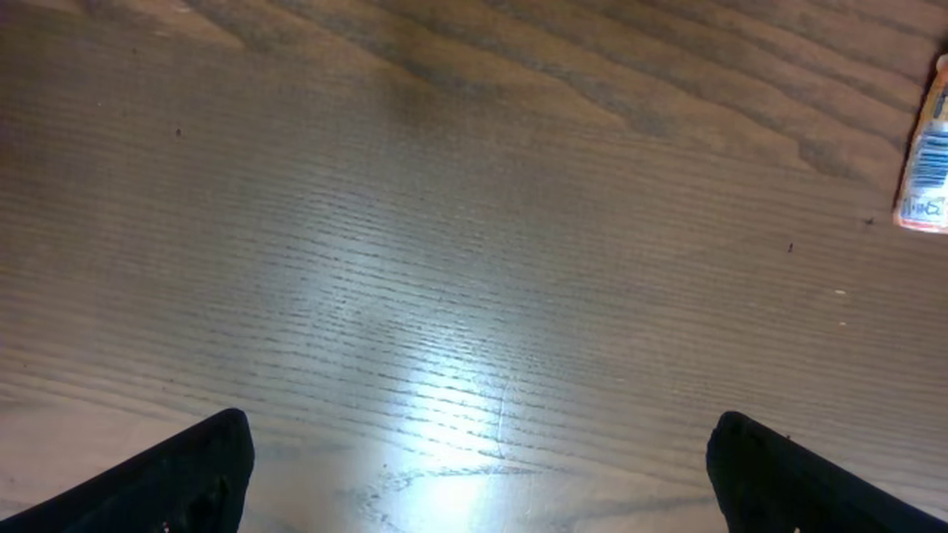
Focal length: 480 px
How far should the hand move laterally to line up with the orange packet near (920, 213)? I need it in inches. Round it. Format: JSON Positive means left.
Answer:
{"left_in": -9}
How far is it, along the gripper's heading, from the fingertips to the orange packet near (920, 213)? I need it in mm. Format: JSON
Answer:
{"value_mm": 150}
